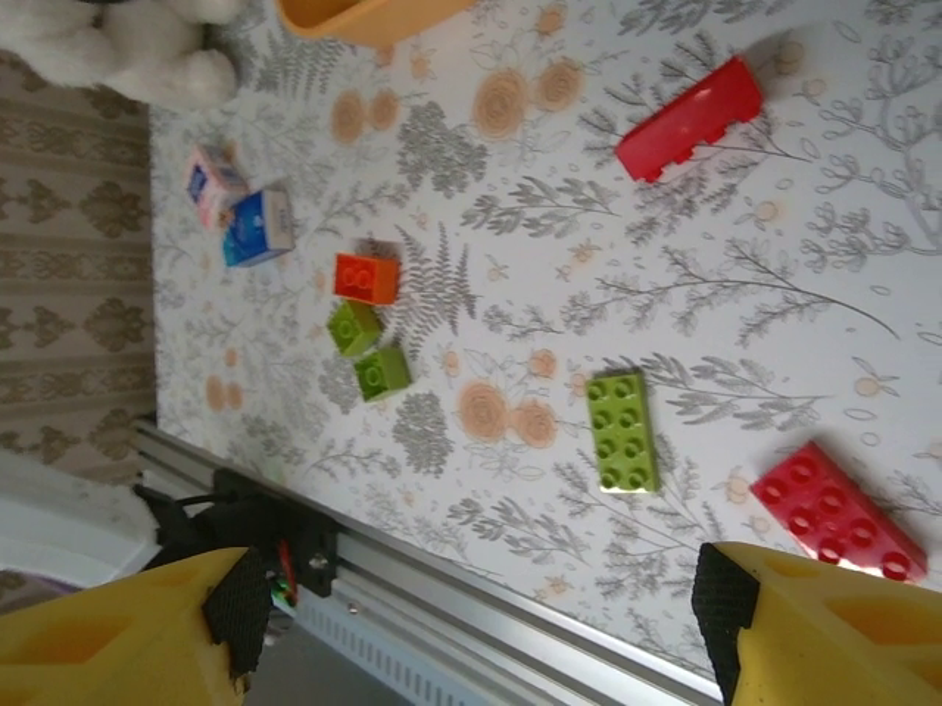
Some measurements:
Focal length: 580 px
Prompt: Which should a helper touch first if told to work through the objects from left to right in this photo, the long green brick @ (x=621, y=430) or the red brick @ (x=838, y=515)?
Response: the long green brick

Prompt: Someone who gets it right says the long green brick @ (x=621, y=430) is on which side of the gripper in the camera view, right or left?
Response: right

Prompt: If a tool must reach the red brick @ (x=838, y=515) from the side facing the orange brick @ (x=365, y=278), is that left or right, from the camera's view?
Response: left

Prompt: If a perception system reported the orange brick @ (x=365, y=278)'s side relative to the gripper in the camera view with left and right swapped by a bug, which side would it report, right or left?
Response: right

